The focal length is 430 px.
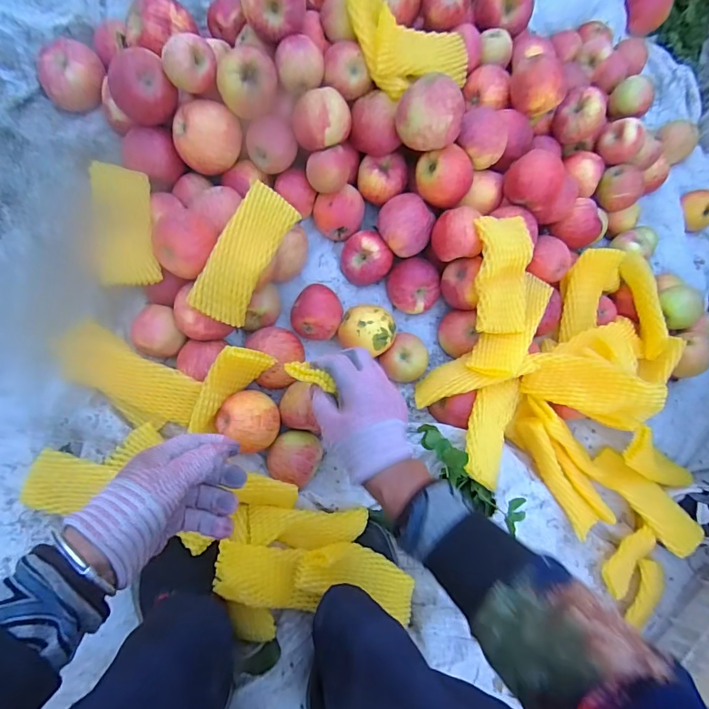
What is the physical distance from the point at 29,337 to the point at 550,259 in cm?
65.4

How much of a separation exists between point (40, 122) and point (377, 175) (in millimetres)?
423

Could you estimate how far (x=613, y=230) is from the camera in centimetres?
68.2

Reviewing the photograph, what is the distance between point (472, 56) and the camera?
55.8 cm

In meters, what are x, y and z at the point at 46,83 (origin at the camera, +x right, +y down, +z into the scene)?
(-0.372, -0.327, 0.515)

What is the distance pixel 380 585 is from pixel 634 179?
2.179 ft

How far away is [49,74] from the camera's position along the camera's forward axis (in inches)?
20.11

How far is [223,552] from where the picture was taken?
1.472 feet

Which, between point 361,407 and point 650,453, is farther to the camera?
point 650,453

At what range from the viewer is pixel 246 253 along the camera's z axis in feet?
1.541

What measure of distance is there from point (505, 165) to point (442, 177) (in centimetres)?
11.1

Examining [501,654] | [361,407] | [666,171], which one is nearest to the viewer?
[501,654]

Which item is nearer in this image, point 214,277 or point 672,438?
point 214,277

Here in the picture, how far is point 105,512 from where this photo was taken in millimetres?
290

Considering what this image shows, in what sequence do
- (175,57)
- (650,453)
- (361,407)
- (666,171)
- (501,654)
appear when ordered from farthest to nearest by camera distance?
1. (666,171)
2. (650,453)
3. (175,57)
4. (361,407)
5. (501,654)

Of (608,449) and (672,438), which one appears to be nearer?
(608,449)

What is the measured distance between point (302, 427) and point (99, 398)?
241 millimetres

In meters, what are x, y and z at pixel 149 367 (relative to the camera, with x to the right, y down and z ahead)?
(-0.237, 0.015, 0.493)

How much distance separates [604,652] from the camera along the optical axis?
258 mm

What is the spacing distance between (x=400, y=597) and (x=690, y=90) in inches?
37.85

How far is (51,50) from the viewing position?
51.3 cm

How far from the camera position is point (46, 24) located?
1.703ft

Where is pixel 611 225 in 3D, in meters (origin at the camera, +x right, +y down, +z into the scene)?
(0.410, -0.206, 0.682)
